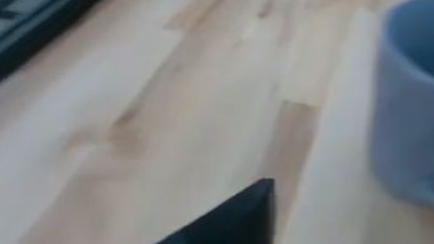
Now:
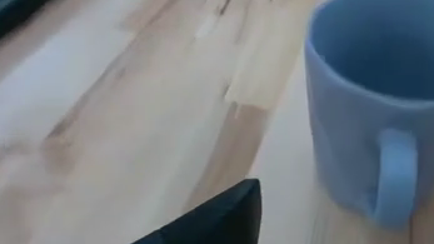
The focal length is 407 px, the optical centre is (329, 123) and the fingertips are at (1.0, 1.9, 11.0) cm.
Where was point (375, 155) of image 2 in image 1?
out of view
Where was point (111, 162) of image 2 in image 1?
[177, 150]
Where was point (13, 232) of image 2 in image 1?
[91, 214]
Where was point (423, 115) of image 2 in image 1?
out of view
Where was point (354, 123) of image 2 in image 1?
[428, 114]
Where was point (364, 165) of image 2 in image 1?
[432, 154]
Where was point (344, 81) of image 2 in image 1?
[425, 76]
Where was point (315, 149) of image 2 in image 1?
[370, 143]
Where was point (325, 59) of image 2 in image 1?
[406, 55]
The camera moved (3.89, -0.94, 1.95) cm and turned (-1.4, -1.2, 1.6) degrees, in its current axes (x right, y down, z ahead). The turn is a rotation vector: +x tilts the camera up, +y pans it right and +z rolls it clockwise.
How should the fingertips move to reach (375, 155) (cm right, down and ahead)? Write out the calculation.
In image 1: out of view, so can't triangulate
Depth by eye ≈ 16.7 cm
Right of the camera = (x − centre x) × depth / focal length = (375 − 329) × 16.7 / 407 = 1.9 cm
Down from the camera = (y − centre y) × depth / focal length = (155 − 123) × 16.7 / 407 = 1.3 cm
From the fingertips = (right, down, depth) − fingertips = (1.9, 1.3, 16.7) − (1.0, 1.9, 11.0) = (0.9, -0.6, 5.7) cm
Is that point where the fingertips would close? no
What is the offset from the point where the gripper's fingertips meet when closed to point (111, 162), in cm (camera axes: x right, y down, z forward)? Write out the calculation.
In image 1: (177, 150)
Lens distortion: small
With the camera's turn undone = (177, 150) rotated by (1.4, 1.2, -1.6) degrees = (188, 144)
Disparity in x = 188 − 111 = 77 px
Pixels from centre = 188 − 329 = -141 px
Depth = (focal length × move right − pixels from centre × move ahead) / disparity = (407 × 3.89 − (-141) × 1.95) / 77 = (1583.23 − (-274.95)) / 77 = 1858.18 / 77 = 24.1 cm
Right of the camera = (x − centre x) × depth / focal length = (111 − 329) × 24.1 / 407 = -12.9 cm
Down from the camera = (y − centre y) × depth / focal length = (162 − 123) × 24.1 / 407 = 2.3 cm
From the fingertips = (right, down, depth) − fingertips = (-12.9, 2.3, 24.1) − (1.0, 1.9, 11.0) = (-13.9, 0.4, 13.1) cm
Is that point where the fingertips would close? no
